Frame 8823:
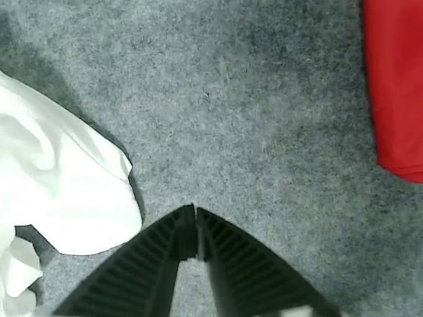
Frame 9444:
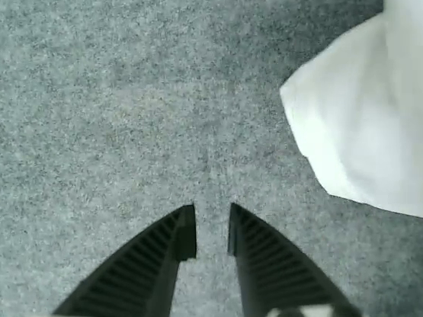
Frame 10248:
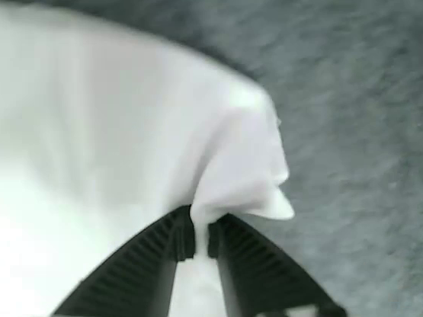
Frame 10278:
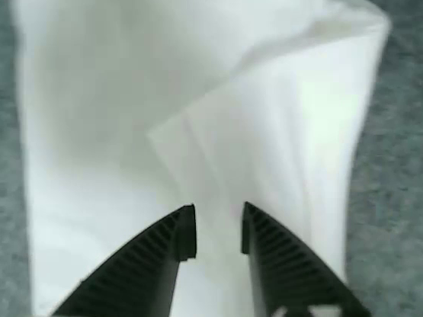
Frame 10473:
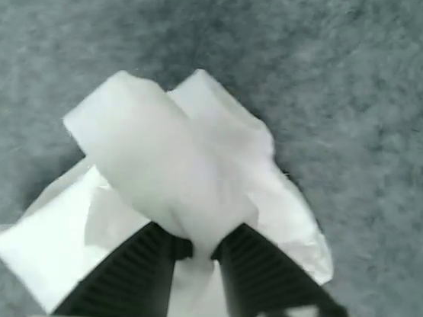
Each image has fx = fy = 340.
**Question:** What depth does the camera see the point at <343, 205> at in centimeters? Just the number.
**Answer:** 19.4

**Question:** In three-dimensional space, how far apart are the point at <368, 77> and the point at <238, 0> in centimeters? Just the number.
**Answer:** 8.3

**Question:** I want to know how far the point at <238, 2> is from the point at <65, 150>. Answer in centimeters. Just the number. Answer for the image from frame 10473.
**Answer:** 12.7

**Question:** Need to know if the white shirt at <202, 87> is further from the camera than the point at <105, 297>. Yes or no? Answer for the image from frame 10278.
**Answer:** yes

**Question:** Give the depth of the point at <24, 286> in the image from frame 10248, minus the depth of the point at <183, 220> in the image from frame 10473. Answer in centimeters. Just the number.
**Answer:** 2.1

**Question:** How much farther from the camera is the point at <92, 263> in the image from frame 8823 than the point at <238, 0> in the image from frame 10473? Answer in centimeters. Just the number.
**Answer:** 6.4

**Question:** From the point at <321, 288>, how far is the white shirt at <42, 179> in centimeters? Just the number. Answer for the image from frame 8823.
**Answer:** 19.9

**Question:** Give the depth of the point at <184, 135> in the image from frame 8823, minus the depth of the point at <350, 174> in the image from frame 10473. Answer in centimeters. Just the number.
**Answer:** 3.5

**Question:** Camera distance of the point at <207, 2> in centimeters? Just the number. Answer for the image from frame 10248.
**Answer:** 10.4

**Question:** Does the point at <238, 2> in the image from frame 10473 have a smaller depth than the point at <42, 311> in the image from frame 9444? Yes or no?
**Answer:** yes

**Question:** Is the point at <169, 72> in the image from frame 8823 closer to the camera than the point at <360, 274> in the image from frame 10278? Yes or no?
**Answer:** no

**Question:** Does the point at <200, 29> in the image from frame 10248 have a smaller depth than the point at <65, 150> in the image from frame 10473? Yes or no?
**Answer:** yes

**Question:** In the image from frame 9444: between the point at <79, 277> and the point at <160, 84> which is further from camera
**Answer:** point at <79, 277>

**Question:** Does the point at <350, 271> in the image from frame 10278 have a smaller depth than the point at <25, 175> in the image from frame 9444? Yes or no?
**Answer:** yes

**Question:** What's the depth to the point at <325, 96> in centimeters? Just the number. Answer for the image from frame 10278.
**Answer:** 13.4

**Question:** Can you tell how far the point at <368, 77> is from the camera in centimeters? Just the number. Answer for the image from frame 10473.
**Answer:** 18.8

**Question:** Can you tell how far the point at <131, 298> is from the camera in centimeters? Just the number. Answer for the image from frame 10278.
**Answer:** 8.6

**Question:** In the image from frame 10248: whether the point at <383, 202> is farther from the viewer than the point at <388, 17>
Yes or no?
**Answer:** yes

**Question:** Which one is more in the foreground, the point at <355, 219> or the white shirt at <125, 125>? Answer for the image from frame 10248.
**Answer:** white shirt at <125, 125>

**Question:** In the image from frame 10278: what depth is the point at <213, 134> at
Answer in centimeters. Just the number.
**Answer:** 14.0

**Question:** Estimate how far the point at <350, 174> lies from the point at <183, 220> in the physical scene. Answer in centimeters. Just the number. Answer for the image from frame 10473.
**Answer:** 11.3

